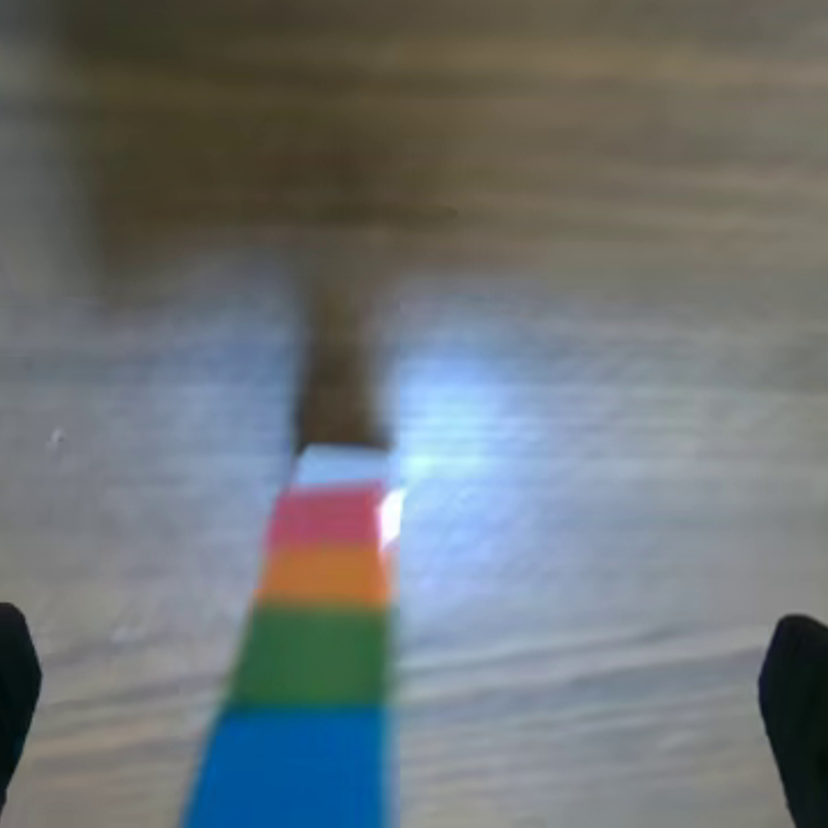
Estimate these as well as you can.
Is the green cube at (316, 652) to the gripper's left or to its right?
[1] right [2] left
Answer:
2
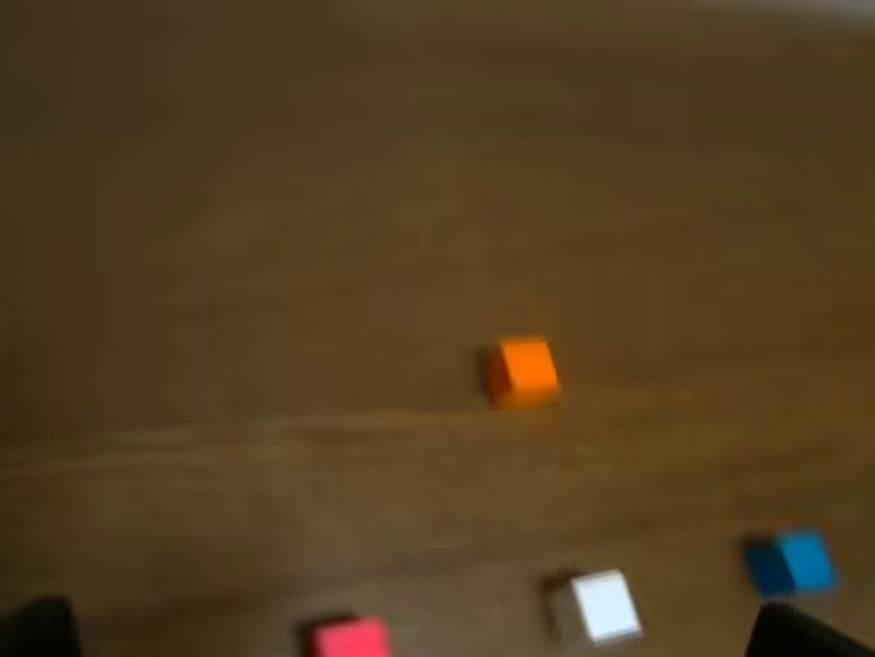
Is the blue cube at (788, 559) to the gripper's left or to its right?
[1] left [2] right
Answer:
2
